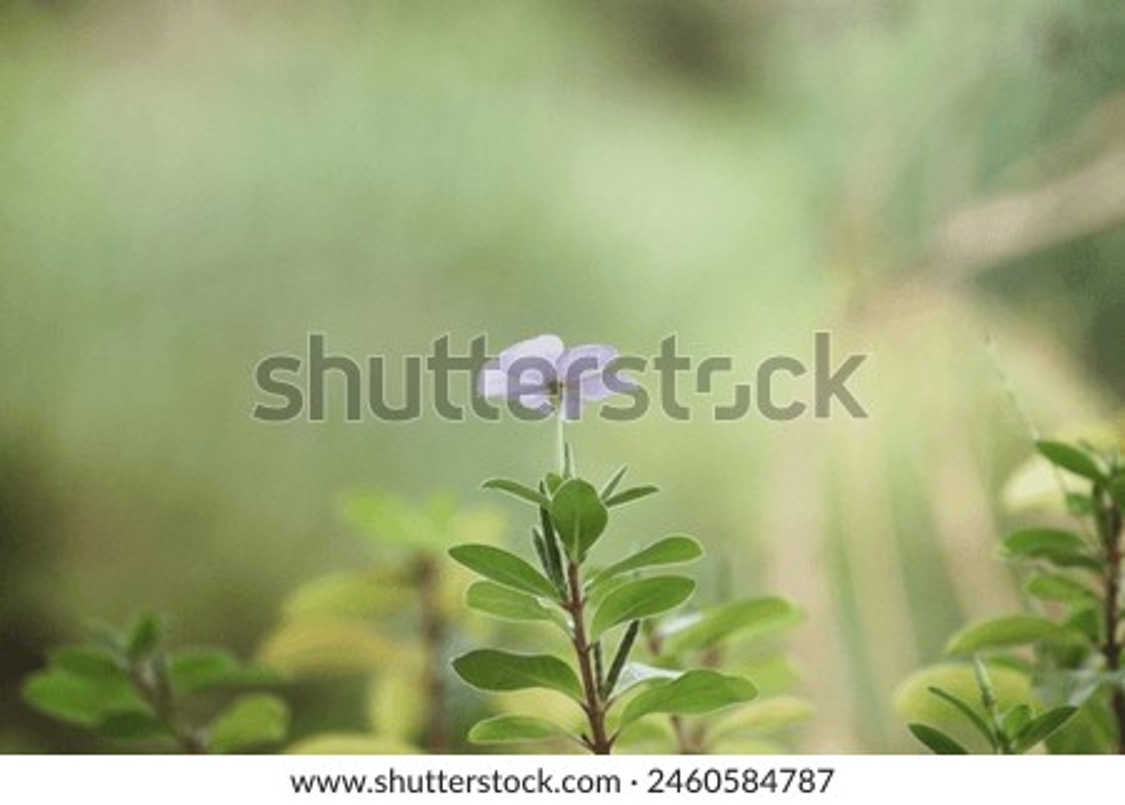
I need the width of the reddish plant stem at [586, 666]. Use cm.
Probably around 0.3 centimeters.
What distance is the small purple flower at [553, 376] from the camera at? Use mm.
Depth: 484 millimeters.
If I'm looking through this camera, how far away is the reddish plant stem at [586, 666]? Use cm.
I'd estimate 45.0 centimeters.
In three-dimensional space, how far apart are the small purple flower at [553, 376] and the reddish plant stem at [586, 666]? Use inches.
Estimated: 2.9 inches.
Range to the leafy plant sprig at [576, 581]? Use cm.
Somewhere near 44.9 centimeters.
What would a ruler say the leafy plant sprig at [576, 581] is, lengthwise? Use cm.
around 9.2 centimeters
